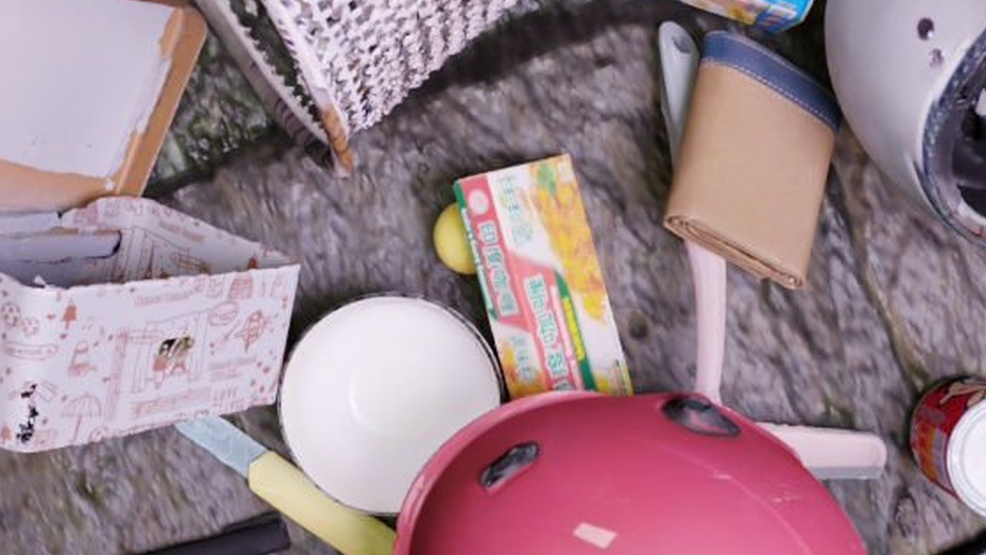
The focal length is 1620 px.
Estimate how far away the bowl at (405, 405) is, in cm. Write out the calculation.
Edges: (456, 312), (304, 473)
Real size ≈ 11.8 cm
Size in the image = √((456 - 304)² + (473 - 312)²) = 221 px
Distance from the camera = focal length × real size / size in the image = 1620 × 11.8 / 221 = 86.5 cm
